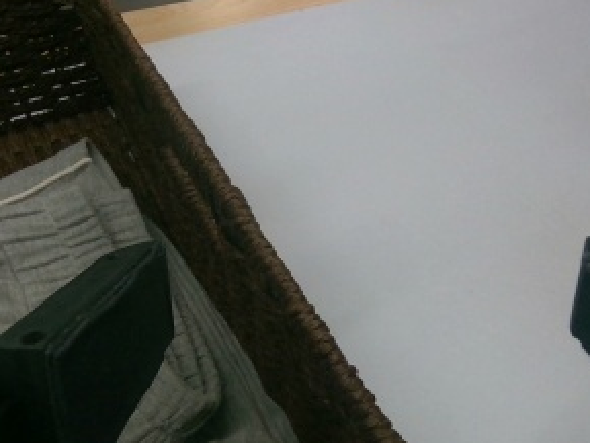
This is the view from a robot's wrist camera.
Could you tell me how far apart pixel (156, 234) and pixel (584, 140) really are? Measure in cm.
34.8

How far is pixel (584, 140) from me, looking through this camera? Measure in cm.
35.8

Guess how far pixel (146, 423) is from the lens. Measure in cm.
17.9

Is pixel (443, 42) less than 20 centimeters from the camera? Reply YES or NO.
NO

